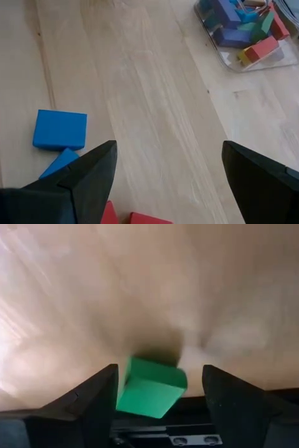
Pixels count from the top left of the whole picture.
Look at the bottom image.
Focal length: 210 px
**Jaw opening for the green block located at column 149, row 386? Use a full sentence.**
To grasp the green block located at column 149, row 386, the gripper must open about 3.0 centimeters.

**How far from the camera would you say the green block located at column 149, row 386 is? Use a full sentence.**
In camera coordinates, the green block located at column 149, row 386 has a depth of 10.7 centimeters.

